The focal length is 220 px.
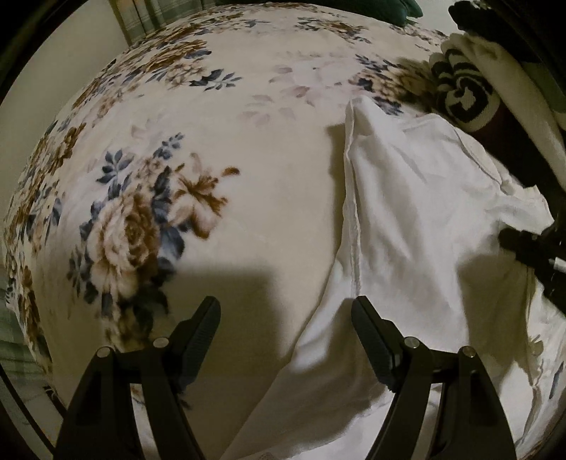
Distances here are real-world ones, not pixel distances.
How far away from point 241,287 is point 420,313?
0.123 metres

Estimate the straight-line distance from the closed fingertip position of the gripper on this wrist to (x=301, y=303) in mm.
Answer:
14

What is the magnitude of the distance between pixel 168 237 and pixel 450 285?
216mm

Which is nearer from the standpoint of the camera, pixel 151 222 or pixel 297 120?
pixel 151 222

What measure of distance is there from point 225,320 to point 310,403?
0.262 ft

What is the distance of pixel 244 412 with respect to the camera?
115 mm

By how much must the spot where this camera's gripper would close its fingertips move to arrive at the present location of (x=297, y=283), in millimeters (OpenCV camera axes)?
(9, -7, 11)

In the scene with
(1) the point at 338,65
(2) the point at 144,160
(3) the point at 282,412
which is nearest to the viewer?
(3) the point at 282,412

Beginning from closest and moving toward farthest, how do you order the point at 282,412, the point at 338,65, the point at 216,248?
the point at 282,412
the point at 216,248
the point at 338,65

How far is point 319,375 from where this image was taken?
0.381 ft

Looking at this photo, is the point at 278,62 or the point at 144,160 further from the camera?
the point at 278,62

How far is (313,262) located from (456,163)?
17.8 centimetres

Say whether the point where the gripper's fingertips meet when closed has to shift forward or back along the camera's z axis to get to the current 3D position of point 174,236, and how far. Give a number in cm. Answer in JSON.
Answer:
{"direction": "forward", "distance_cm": 2.6}

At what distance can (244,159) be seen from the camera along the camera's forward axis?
0.175m

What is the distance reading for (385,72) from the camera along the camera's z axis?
223 millimetres

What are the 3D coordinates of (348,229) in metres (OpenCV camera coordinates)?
(0.044, -0.008, 0.145)

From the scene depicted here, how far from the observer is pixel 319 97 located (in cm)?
19.9

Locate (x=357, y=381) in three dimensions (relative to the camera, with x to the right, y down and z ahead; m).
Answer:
(0.045, 0.087, 0.110)

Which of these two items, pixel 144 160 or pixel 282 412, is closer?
pixel 282 412

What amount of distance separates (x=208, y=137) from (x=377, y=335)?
0.696ft

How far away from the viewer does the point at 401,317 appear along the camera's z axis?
0.122m

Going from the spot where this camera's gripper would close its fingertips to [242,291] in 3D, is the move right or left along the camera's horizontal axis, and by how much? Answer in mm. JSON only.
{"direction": "left", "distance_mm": 28}

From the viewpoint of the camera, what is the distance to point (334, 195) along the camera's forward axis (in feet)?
0.525

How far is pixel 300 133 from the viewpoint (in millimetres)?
181

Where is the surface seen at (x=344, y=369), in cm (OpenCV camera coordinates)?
(3.7, 8.0, 11.5)

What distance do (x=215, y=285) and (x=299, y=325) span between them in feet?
0.208

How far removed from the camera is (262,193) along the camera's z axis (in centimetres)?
16.4
